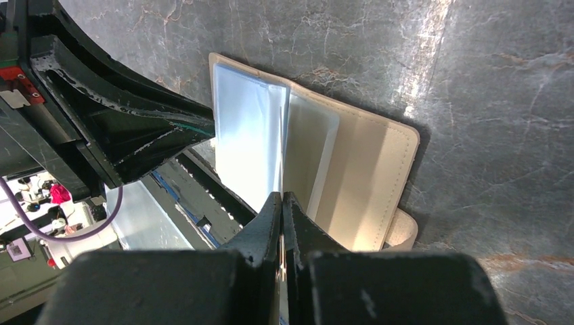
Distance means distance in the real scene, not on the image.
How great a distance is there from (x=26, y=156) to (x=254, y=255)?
15.8 centimetres

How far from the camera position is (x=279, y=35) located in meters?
0.162

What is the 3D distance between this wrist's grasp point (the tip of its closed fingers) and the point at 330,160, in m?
0.032

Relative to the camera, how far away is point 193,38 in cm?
22.9

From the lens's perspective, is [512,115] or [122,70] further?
[122,70]

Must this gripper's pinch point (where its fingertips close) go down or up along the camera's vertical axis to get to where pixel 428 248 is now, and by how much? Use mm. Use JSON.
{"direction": "down", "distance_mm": 22}

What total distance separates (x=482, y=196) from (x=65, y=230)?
1596 mm

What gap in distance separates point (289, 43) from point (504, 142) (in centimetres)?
11.0

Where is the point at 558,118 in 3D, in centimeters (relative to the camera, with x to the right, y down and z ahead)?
(8.3, -1.4, 8.9)

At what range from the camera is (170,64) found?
272mm

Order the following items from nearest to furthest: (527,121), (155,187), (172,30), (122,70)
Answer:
(527,121) < (122,70) < (172,30) < (155,187)

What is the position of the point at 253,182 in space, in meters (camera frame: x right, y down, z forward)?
(-0.022, 0.013, 0.203)

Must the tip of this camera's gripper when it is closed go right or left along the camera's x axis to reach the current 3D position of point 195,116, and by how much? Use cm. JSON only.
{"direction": "left", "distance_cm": 6.3}

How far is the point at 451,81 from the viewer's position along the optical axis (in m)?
0.107

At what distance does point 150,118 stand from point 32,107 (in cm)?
6.0

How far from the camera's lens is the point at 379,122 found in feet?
0.430

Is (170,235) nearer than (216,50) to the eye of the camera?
No

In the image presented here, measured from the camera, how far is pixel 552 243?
9.9cm

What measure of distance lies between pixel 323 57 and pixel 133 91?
125 millimetres

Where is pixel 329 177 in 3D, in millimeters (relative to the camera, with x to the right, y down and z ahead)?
(24, 7, 159)

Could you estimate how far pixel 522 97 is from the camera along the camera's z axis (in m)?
0.093

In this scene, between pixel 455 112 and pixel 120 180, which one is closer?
pixel 455 112

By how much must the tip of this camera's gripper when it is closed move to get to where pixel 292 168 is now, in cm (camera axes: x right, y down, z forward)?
(0.5, -1.4, 2.8)

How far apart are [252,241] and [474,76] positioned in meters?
0.093

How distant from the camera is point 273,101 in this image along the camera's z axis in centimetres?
16.9

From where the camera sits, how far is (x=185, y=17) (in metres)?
0.227

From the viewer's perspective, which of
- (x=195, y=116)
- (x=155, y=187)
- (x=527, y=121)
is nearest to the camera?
(x=527, y=121)
